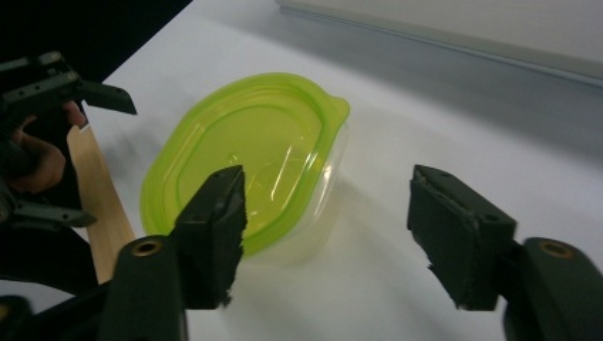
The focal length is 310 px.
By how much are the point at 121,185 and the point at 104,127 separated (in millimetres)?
114

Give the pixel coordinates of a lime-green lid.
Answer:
(249, 155)

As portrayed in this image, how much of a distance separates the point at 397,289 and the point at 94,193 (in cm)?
29.3

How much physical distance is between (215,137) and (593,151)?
18.4 cm

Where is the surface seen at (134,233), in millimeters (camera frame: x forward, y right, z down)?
(245, -133, 51)

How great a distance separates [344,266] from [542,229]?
0.296ft

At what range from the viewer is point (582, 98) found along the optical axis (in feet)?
0.502

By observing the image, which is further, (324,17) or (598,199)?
(324,17)

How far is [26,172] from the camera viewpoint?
0.719 ft

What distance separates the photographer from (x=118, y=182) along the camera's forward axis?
0.946 ft

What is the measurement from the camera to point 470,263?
6.9 centimetres

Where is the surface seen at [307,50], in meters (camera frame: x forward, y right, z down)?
(0.270, 0.006, -0.105)

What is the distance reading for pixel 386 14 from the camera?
22.5 cm

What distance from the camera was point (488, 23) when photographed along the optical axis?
0.597 ft

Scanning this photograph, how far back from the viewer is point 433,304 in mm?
136

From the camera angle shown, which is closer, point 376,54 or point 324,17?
point 376,54

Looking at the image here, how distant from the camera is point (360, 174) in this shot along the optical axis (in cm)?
18.6

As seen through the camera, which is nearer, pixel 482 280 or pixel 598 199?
pixel 482 280
